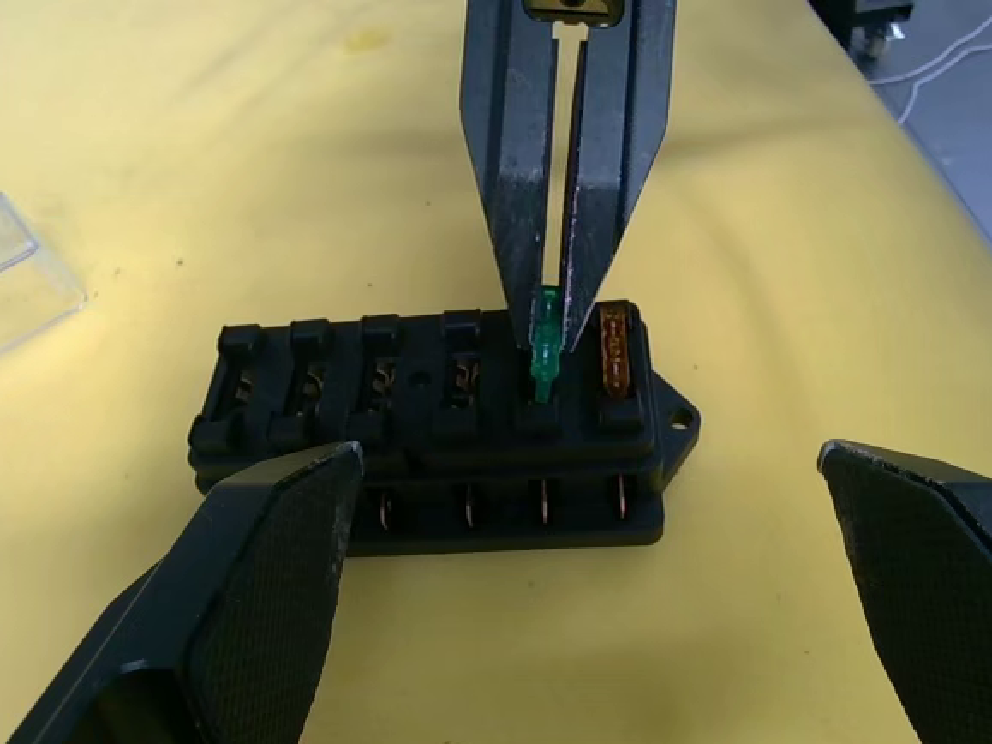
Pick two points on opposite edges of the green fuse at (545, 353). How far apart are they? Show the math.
Physical span ≈ 2.2 cm
Endpoints: (543, 402), (549, 287)
Span in the image = √((549 − 543)² + (402 − 287)²) = 115 px
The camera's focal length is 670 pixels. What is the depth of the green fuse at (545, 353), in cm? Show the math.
Distance = focal length × physical span ÷ span in the image = 670 × 2.2 ÷ 115 = 12.8 cm
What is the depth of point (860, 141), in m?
0.209
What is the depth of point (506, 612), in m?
0.135
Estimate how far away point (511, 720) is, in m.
0.124
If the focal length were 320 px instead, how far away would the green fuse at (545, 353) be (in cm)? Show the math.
Distance = focal length × physical span ÷ span in the image = 320 × 2.2 ÷ 115 = 6.1 cm
